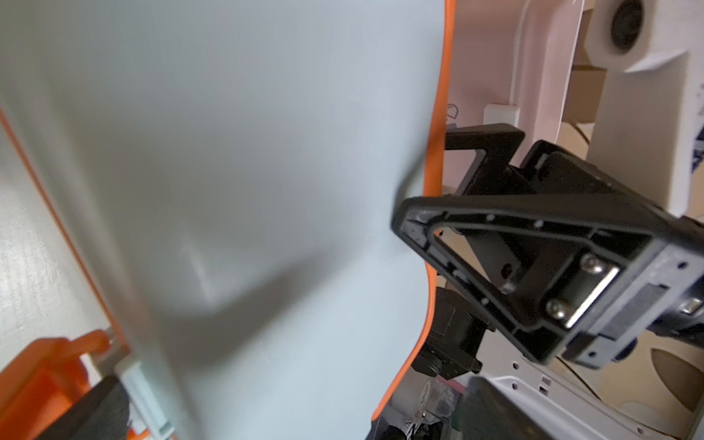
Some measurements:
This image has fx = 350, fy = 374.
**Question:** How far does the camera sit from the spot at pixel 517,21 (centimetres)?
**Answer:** 33

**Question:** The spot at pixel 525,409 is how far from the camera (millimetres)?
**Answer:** 390

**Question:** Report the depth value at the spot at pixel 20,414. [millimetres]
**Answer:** 69

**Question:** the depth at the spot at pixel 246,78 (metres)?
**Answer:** 0.07

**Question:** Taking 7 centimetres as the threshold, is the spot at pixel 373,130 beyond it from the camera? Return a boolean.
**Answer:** true

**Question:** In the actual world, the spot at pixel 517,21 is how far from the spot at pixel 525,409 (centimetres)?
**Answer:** 35

